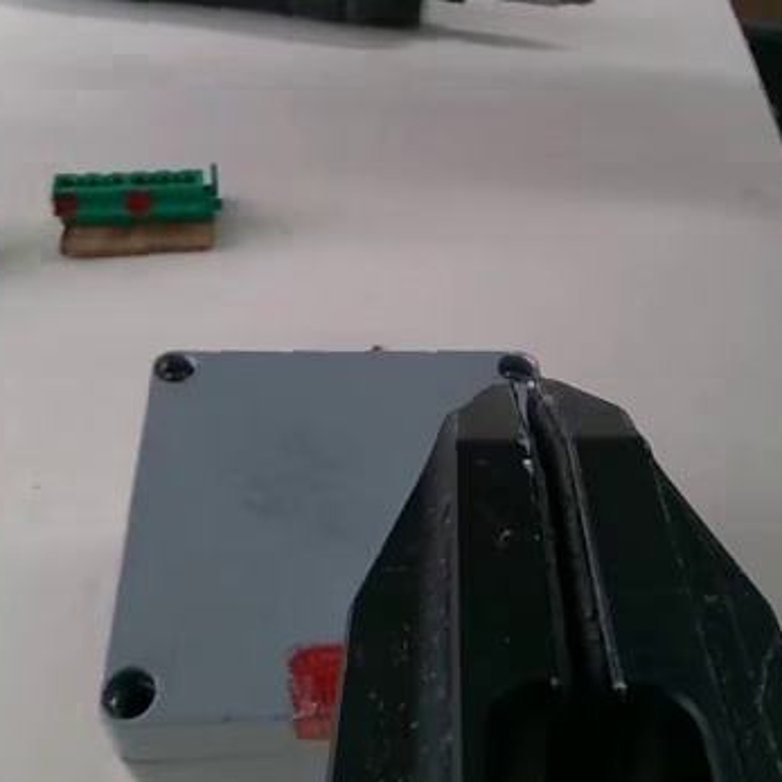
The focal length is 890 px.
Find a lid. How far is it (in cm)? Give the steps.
Position in the image: (314, 523)
Edges: (268, 756), (329, 355)
Apparent size = sqrt((329 - 268)**2 + (756 - 355)**2) = 406 px
True size ~ 7.3 cm
Distance = focal length * true size / apparent size = 890 * 7.3 / 406 = 16.0 cm
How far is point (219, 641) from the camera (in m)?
0.139
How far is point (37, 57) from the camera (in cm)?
32.8
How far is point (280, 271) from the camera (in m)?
0.271
